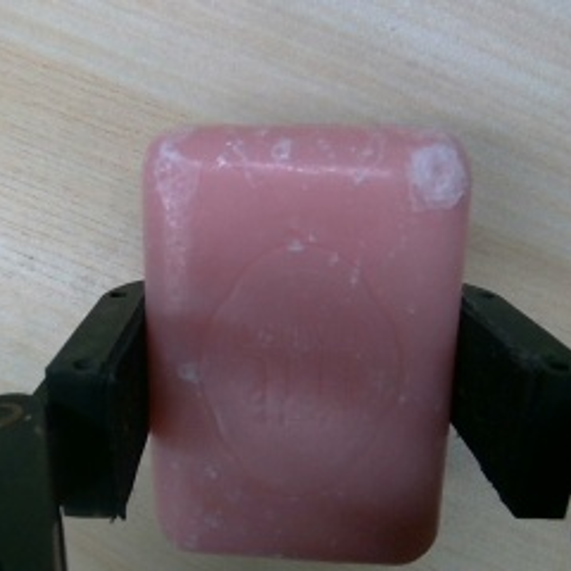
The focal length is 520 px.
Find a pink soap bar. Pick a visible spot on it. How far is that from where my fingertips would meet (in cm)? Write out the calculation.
Where the fingertips would meet: at (292, 315), depth ≈ 11.2 cm
Pink soap bar: at (305, 217), depth ≈ 7.4 cm
Forward = object depth − fingertip depth = 7.4 − 11.2 = -3.8 cm
Right of the fingertips ≈ -0.1 cm
Down from the fingertips ≈ -1.6 cm
Total distance = √(forward² + right² + down²) = √((-3.8)² + (-0.1)² + (-1.6)²) = 4.1 cm
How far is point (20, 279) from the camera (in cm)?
13.3
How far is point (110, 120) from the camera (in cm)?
12.3
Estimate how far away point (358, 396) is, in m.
0.08
